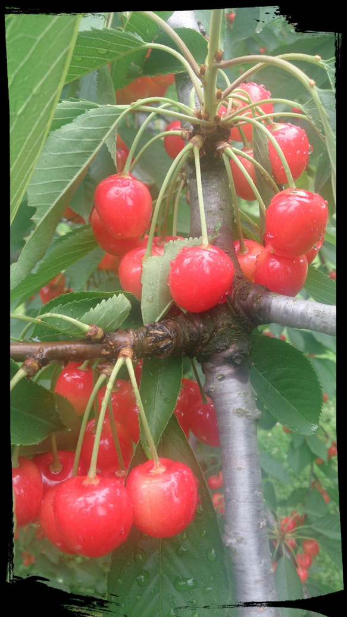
<question>How wide is the cluster of cherries seen at (112,482) from the gripper's point of view? Roughly is fine. Tell me briefly.</question>
<answer>roughly 3 inches</answer>
<question>More than 0.4 inches wide: is that true of the red cherry seen at (93,514)? Yes or no?</question>
<answer>Yes.</answer>
